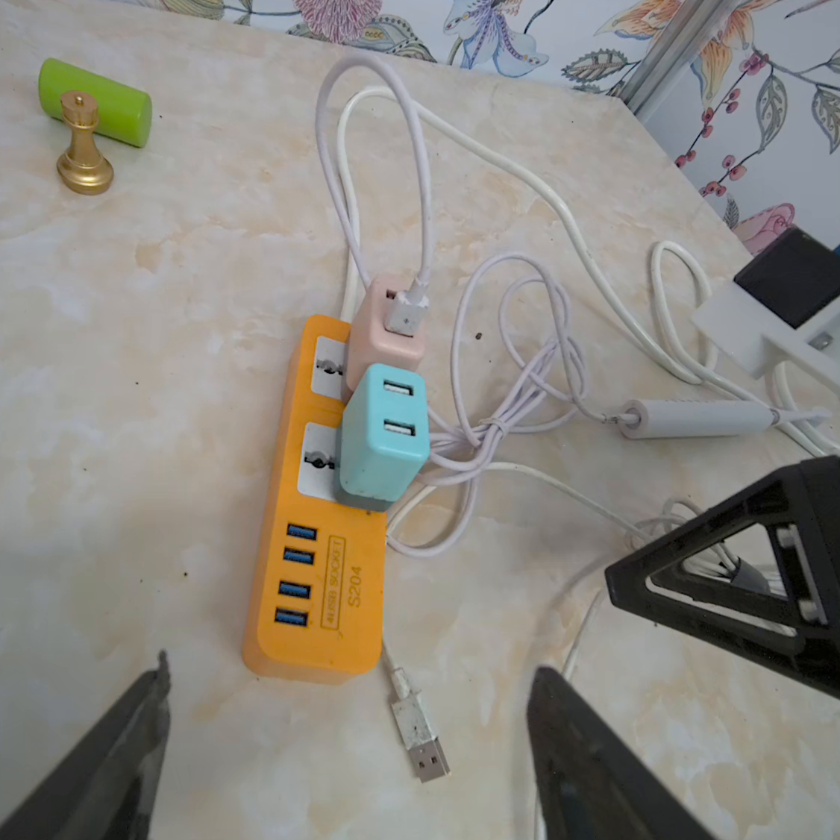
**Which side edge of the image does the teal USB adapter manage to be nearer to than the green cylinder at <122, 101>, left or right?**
right

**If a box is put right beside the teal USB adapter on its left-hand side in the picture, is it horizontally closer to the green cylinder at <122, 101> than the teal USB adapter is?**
yes

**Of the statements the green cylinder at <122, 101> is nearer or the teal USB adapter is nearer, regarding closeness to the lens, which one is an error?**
the green cylinder is nearer

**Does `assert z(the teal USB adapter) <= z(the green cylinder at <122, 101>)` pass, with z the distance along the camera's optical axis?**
yes

